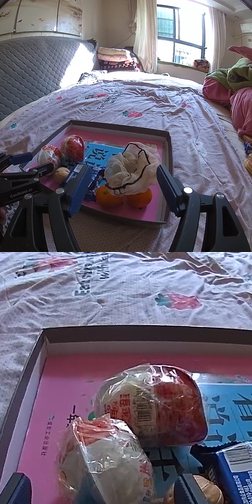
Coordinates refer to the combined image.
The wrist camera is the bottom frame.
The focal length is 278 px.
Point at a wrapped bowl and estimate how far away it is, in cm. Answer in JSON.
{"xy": [105, 480], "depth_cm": 12.3}
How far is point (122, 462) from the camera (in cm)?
12.9
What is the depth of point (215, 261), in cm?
54.2
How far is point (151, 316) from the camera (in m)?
0.35
